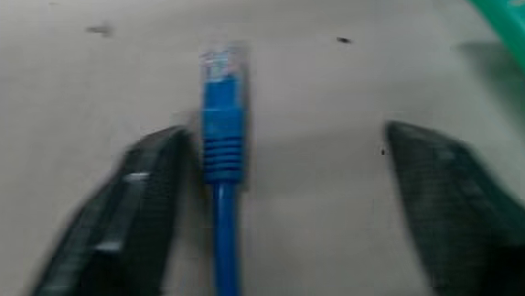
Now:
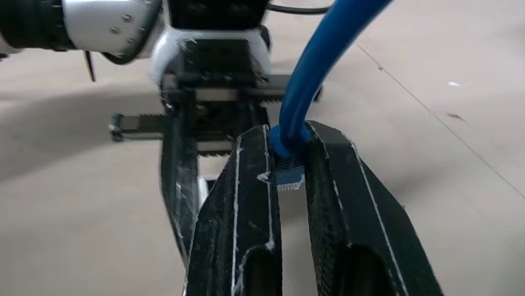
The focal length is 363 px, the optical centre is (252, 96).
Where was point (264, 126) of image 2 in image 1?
on the gripper
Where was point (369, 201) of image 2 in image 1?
on the gripper
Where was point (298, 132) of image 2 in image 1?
on the gripper
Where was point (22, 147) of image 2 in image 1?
out of view
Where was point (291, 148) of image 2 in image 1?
on the gripper
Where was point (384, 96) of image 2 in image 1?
out of view
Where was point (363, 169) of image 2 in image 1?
on the gripper
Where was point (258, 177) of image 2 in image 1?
on the gripper
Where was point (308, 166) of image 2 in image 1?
on the gripper
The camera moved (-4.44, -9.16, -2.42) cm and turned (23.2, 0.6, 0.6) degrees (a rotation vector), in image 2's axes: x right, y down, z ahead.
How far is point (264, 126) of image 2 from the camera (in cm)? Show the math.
Same point in image 1: it moves with the camera, so can't triangulate
Estimated depth ≈ 8.9 cm
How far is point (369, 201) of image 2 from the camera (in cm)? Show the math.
Same point in image 1: it moves with the camera, so can't triangulate
Estimated depth ≈ 6.5 cm
